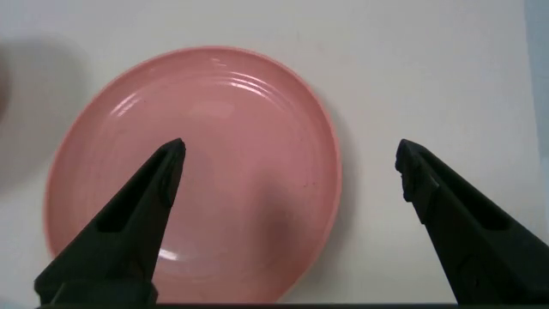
[request] At what distance from the camera does the plate located at 214,189 appear? A rough figure will do. Answer in a sentence.
[reply] Relative to the camera, the plate located at 214,189 sits at a depth of 7 in.
[request] Estimate the camera's range to the spot at 511,24. A rough figure will do. Answer in a sentence.
[reply] Relative to the camera, the spot at 511,24 sits at a depth of 8 in.
[request] How far off is the spot at 506,115 from whoever took this picture? A rough figure will do. Answer in a sentence.
[reply] Seen from the camera, the spot at 506,115 lies at a depth of 7 in.
[request] the depth at the spot at 491,39? A rough figure will do. Answer in a sentence.
[reply] From where the picture was taken, the spot at 491,39 is about 8 in away.
[request] Tell me how far into the scene the spot at 193,103 sits, measured from the camera. A rough figure will do. Answer in a sentence.
[reply] Measured from the camera, the spot at 193,103 is 8 in away.
[request] please estimate depth for the spot at 115,137
A rough figure will do. Answer in a sentence.
[reply] From the lens, the spot at 115,137 is about 7 in away.
